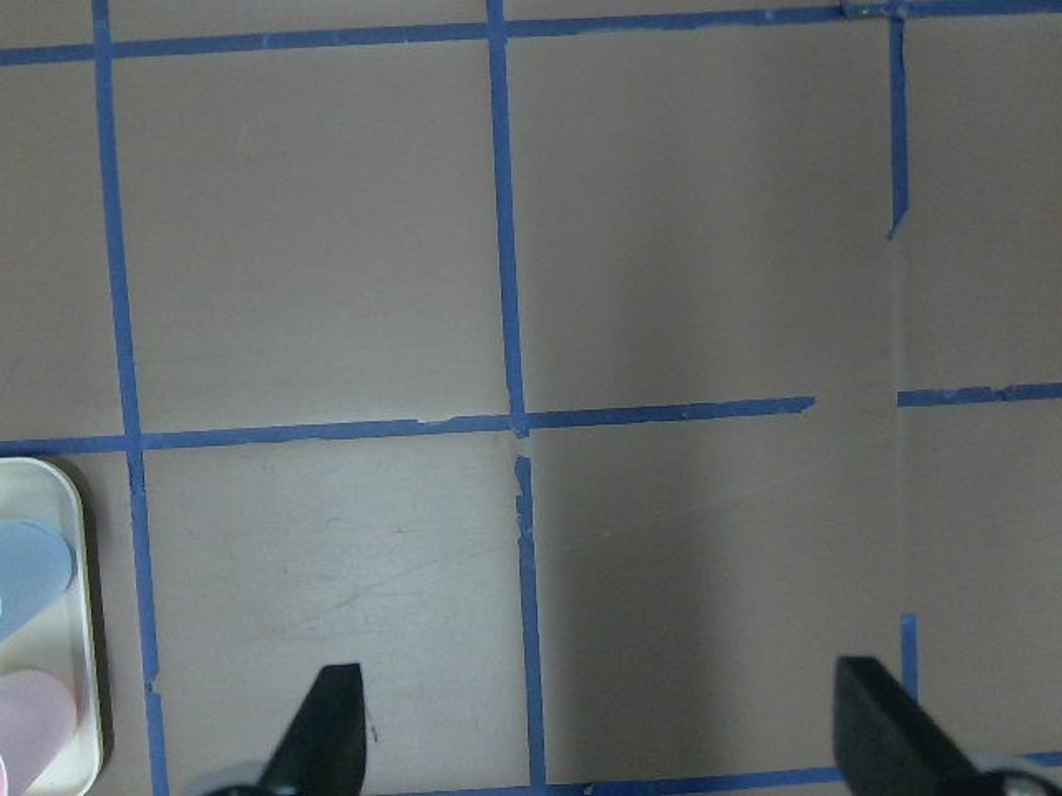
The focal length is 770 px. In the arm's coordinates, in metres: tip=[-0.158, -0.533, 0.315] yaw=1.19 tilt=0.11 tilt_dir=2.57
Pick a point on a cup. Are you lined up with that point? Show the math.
Cup: pixel (38, 712)
Spot straight below the gripper: (549, 488)
Error right in the picture ≈ -0.303 m
Error up in the picture ≈ -0.123 m
Picture right, in the arm's axes = (cos(yaw), sin(yaw)) = (cos(1.19), sin(1.19)) = (0.372, 0.928)
Picture up, in the arm's axes = (-sin(yaw), cos(yaw)) = (-0.928, 0.372)
Move = error right · picture right + error up · picture up = -0.303 · (0.372, 0.928) + (-0.123) · (-0.928, 0.372) = (0.001, -0.327) m
Goal = tip + move = (-0.158, -0.533) + (0.001, -0.327) = (-0.157, -0.860) m
Distance to move = √(0.001² + (-0.327)²) = 0.327 m
Lined up (within 0.02 m)? 0.327 ≥ 0.02, so no
